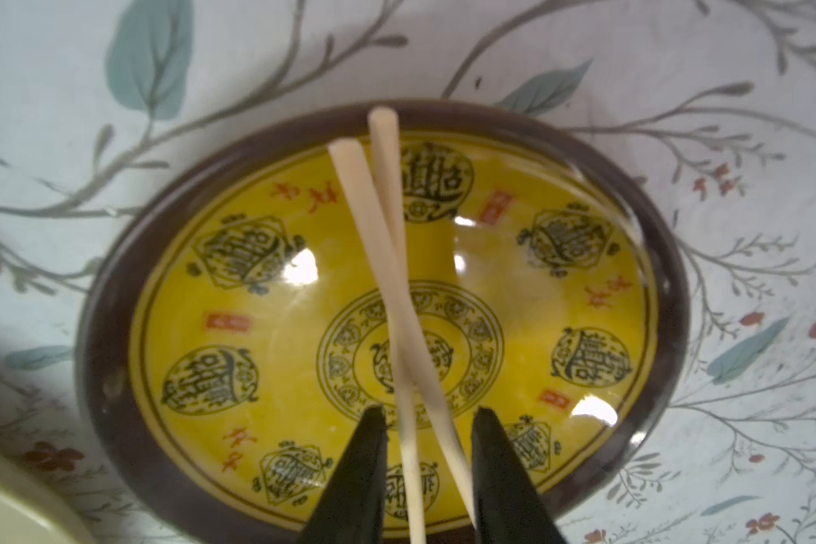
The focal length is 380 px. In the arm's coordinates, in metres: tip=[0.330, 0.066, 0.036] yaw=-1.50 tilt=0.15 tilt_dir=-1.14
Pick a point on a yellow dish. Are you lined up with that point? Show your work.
Yellow dish: pixel (93, 331)
Where the gripper would land: (425, 391)
Offset right in the picture ≈ -0.070 m
Offset up in the picture ≈ 0.034 m
Picture right, in the arm's axes = (cos(yaw), sin(yaw)) = (cos(-1.50), sin(-1.50)) = (0.071, -0.997)
Picture up, in the arm's axes = (-sin(yaw), cos(yaw)) = (0.997, 0.071)
Move = offset right * picture right + offset up * picture up = -0.070 * (0.071, -0.997) + 0.034 * (0.997, 0.071) = (0.029, 0.072) m
Target = tip + move = (0.330, 0.066) + (0.029, 0.072) = (0.359, 0.138) m
Distance to move = sqrt(0.029^2 + 0.072^2) = 0.078 m
Lined up (within 0.02 m)? 0.078 >= 0.02, so no
